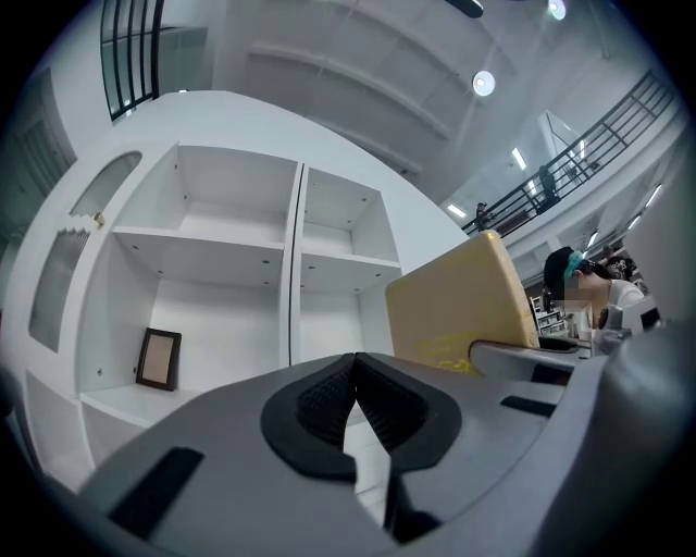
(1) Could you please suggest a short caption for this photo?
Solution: Gripper facing a nearly empty shelf
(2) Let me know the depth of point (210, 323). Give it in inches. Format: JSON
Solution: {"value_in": 14.2}
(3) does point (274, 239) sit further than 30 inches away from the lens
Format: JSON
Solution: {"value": false}
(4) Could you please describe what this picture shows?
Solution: A wide-angle view from a gripper shows a white shelving unit with a small dark frame on it, a yellowish block-like object held beside the gripper, and a person in a dark cap in a large room with a railed upper level.
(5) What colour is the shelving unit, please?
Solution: The shelving unit is white.
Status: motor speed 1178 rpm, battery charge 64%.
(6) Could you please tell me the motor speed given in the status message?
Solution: 1178 rpm
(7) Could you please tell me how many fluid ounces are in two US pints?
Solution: 32 US fluid ounces
